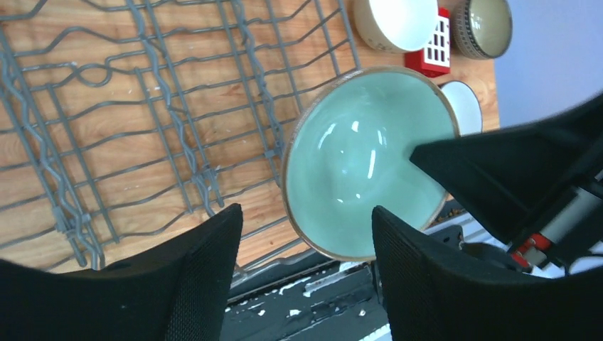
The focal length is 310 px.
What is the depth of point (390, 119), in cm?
20.1
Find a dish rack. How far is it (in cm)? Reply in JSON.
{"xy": [89, 229], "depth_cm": 27.7}
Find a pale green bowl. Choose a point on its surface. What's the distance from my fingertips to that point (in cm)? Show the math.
Where the fingertips would meet: at (305, 211), depth ≈ 14.9 cm
Pale green bowl: at (380, 113), depth ≈ 19.8 cm
Forward = object depth − fingertip depth = 19.8 − 14.9 = 4.9 cm
Right of the fingertips ≈ 4.8 cm
Down from the fingertips ≈ -5.7 cm
Distance = √(forward² + right² + down²) = √(4.9² + 4.8² + (-5.7)²) = 8.9 cm
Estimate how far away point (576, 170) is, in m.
0.138
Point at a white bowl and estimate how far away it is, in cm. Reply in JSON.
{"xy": [396, 23], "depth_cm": 42.1}
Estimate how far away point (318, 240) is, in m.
0.184
